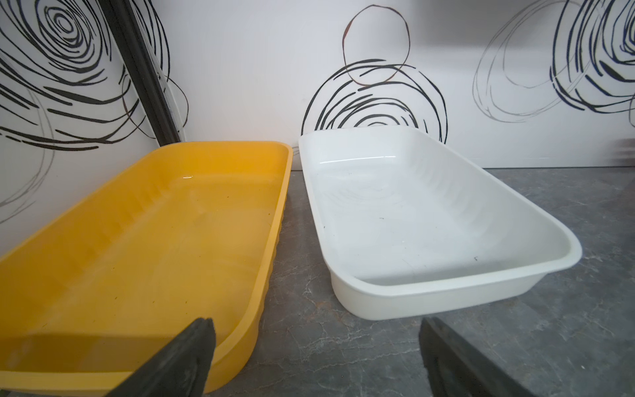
Need the left-right offset of the yellow tray at pixel (159, 254) wrt the fingertips. No need to be exact. Say it as you would aloud.
Left: two hundred seven millimetres
How far in front of the tool tip does the yellow tray at pixel (159, 254) sit along the gripper's pointing direction, ignoring sideways offset? No need to be exact. Say it as you would aloud.
One hundred seventy-two millimetres
